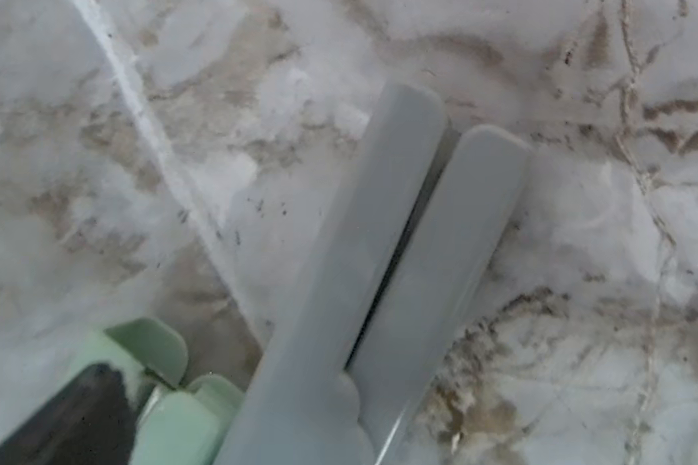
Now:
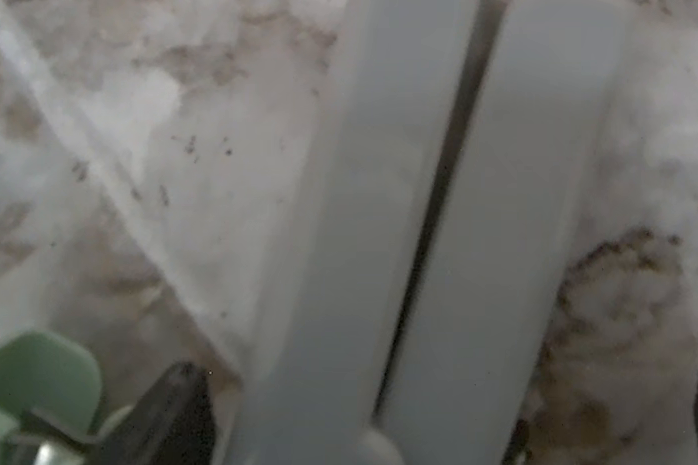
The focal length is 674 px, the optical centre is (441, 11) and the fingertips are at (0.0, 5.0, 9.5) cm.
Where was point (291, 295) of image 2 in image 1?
[304, 299]
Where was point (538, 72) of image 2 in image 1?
[478, 175]
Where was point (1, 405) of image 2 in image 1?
[130, 354]
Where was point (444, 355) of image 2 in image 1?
[391, 335]
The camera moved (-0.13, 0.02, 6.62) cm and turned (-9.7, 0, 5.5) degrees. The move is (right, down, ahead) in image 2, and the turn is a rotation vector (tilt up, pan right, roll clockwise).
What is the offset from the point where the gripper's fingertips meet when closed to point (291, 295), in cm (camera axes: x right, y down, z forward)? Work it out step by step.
In image 1: (304, 299)
Lens distortion: small, but non-square pixels can throw off triangulation
Depth by eye: about 8.4 cm
Right of the camera: about -1.9 cm
Down from the camera: about 3.3 cm
Offset = (right, down, depth) - fingertips = (-1.9, 3.3, 8.4) - (0.0, 5.0, 9.5) = (-1.9, -1.7, -1.1) cm
Between the fingers? no
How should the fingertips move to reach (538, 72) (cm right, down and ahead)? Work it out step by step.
In image 1: (478, 175)
Lens distortion: small
Corrected for the turn = (478, 175) rotated by (9.7, 0, -5.5) degrees = (487, 54)
Disparity in x = 487 - 538 = -51 px
Pixels from centre = 487 - 441 = 46 px
Depth = (focal length * move right - pixels from centre * move ahead) / disparity = (674 * (-0.13) - 46 * 6.62) / (-51) = (-87.62 - 304.52) / (-51) = -392.14 / (-51) = 7.7 cm
Right of the camera = (x - centre x) * depth / focal length = (538 - 441) * 7.7 / 674 = 1.1 cm
Down from the camera = (y - centre y) * depth / focal length = (72 - 11) * 7.7 / 674 = 0.7 cm
Offset = (right, down, depth) - fingertips = (1.1, 0.7, 7.7) - (0.0, 5.0, 9.5) = (1.1, -4.3, -1.8) cm
Between the fingers? no
